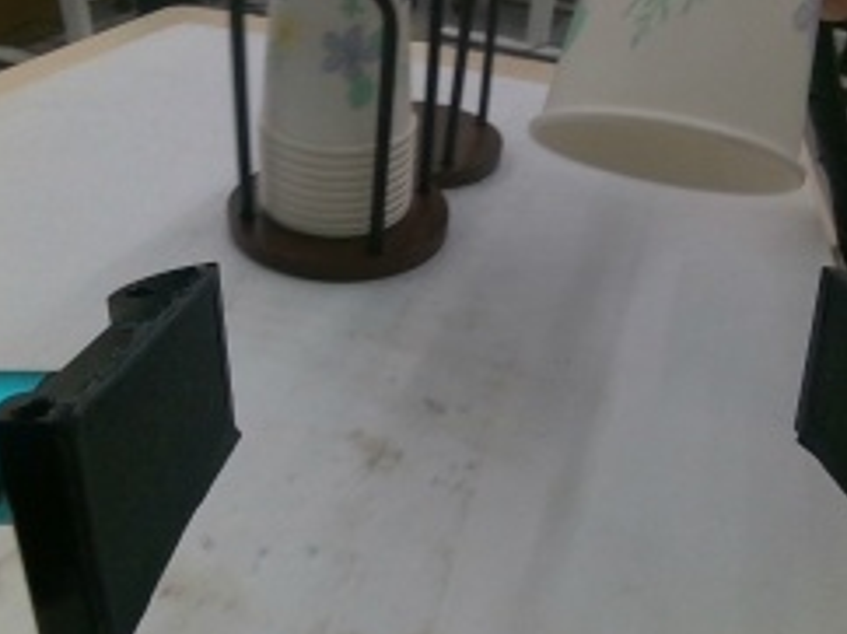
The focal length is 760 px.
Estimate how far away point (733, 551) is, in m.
0.236
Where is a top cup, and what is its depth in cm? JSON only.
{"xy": [320, 82], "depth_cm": 31.0}
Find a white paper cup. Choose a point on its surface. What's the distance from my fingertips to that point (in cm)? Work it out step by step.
Where the fingertips would meet: pixel (513, 351), depth ≈ 11.4 cm
White paper cup: pixel (677, 99), depth ≈ 16.2 cm
Forward = object depth - fingertip depth = 16.2 - 11.4 = 4.8 cm
Right of the fingertips ≈ 3.9 cm
Down from the fingertips ≈ -5.1 cm
Straight-line distance = sqrt(forward^2 + right^2 + down^2) = sqrt(4.8^2 + 3.9^2 + (-5.1)^2) = 8.0 cm
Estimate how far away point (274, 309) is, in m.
0.318
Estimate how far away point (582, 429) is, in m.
0.277
